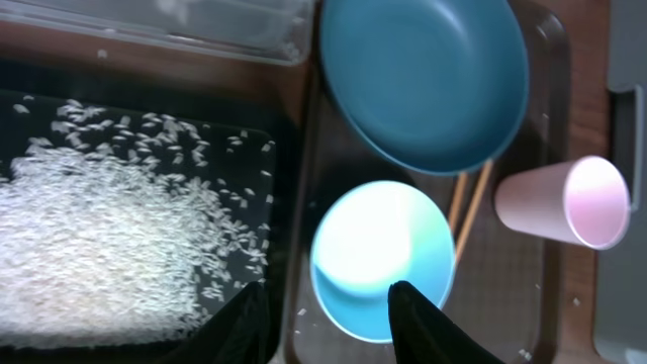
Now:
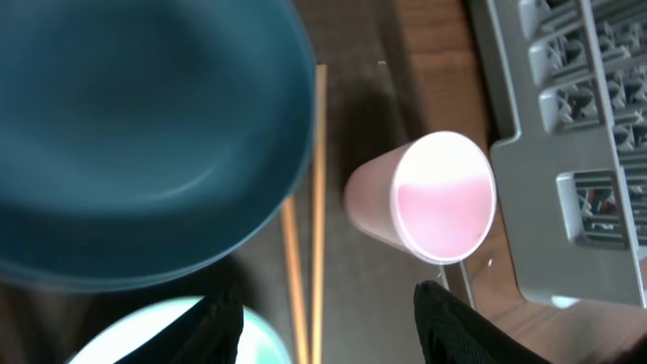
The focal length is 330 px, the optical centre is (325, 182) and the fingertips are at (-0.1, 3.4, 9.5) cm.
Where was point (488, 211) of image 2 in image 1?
[618, 226]
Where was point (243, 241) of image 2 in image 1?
[445, 173]
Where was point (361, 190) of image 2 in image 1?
[523, 185]
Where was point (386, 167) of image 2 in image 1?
[558, 169]
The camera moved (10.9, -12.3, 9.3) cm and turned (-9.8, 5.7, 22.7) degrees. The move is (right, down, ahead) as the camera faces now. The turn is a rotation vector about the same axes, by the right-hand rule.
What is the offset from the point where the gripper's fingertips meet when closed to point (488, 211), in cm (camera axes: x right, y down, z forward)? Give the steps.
In image 1: (618, 226)
Lens distortion: small
Without the rotation = (618, 226) rotated by (9.8, -5.7, -22.7) degrees = (554, 66)
Shift in y = 66 - 211 = -145 px
Pixels from centre = 66 - 182 = -116 px
Depth = (focal length · move down - pixels from centre · move ahead) / shift = (330 · (-12.3) - (-116) · 9.3) / (-145) = (-4059 - (-1078.8)) / (-145) = -2980.2 / (-145) = 20.6 cm
Right of the camera = (x - centre x) · depth / focal length = (488 - 325) · 20.6 / 330 = 10.2 cm
Down from the camera = (y - centre y) · depth / focal length = (211 - 182) · 20.6 / 330 = 1.8 cm
Offset = (right, down, depth) - fingertips = (10.2, 1.8, 20.6) - (-0.1, 3.4, 9.5) = (10.3, -1.6, 11.1) cm
Between the fingers? no
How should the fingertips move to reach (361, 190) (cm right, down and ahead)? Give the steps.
In image 1: (523, 185)
Lens distortion: small
Without the rotation = (523, 185) rotated by (9.8, -5.7, -22.7) degrees = (462, 61)
Shift in y = 61 - 190 = -129 px
Pixels from centre = 61 - 182 = -121 px
Depth = (focal length · move down - pixels from centre · move ahead) / shift = (330 · (-12.3) - (-121) · 9.3) / (-129) = (-4059 - (-1125.3)) / (-129) = -2933.7 / (-129) = 22.7 cm
Right of the camera = (x - centre x) · depth / focal length = (361 - 325) · 22.7 / 330 = 2.5 cm
Down from the camera = (y - centre y) · depth / focal length = (190 - 182) · 22.7 / 330 = 0.6 cm
Offset = (right, down, depth) - fingertips = (2.5, 0.6, 22.7) - (-0.1, 3.4, 9.5) = (2.6, -2.8, 13.2) cm
Between the fingers? no
